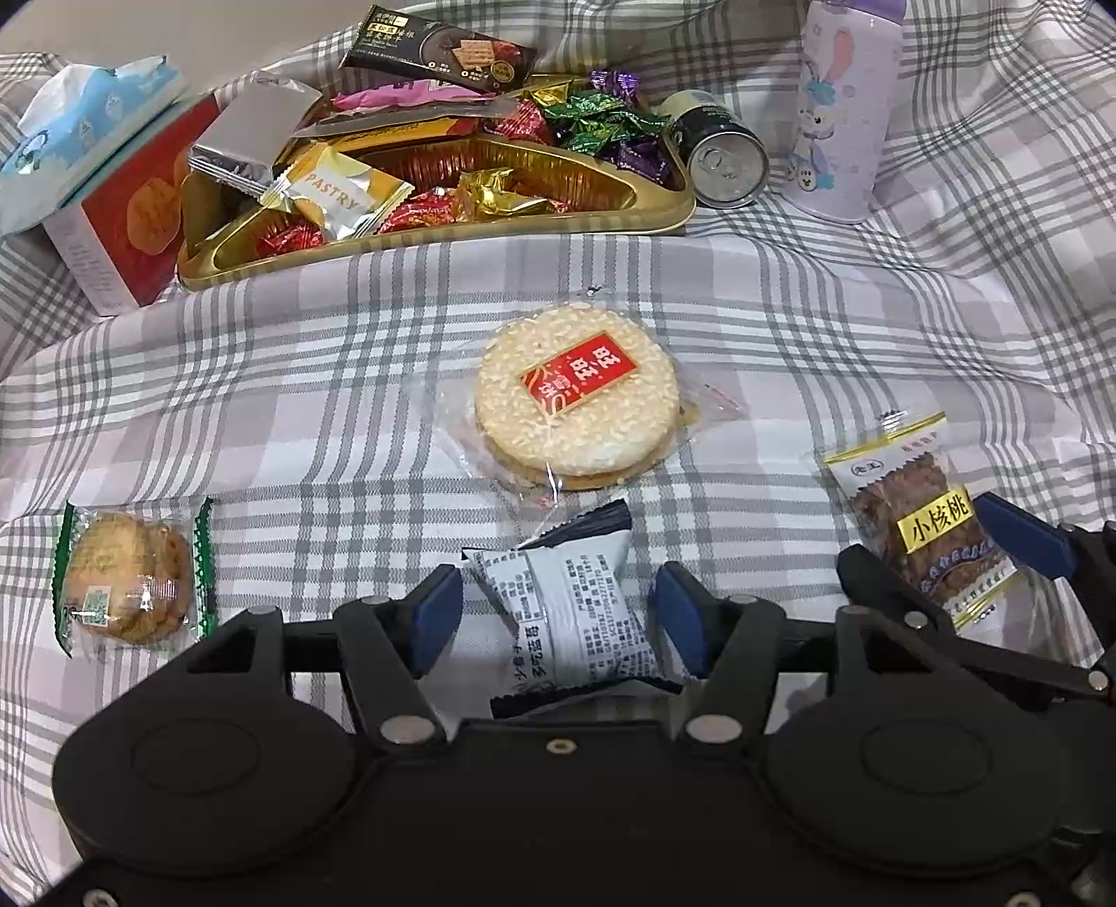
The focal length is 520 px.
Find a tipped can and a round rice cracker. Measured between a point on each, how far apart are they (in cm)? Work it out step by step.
Tipped can: pixel (718, 161), depth ≈ 26.8 cm
Round rice cracker: pixel (575, 405), depth ≈ 17.6 cm
Gap across the image ≈ 18.4 cm
Depth gap = 26.8 - 17.6 = 9.2 cm
Distance = √(gap across the image² + depth gap²) = √(18.4² + 9.2²) = 20.6 cm
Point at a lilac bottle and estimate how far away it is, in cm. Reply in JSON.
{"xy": [845, 118], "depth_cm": 23.7}
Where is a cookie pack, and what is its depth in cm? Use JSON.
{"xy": [129, 582], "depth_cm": 13.5}
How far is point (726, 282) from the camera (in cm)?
23.4
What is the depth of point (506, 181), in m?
0.243
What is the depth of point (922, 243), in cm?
27.5
